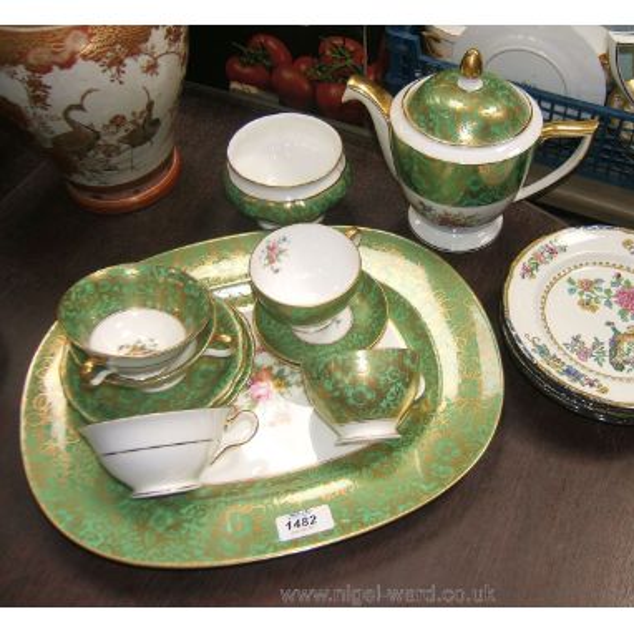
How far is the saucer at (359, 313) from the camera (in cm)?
83.7
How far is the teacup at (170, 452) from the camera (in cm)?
65.2
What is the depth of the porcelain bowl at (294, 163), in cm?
94.8
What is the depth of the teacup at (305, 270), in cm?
84.1
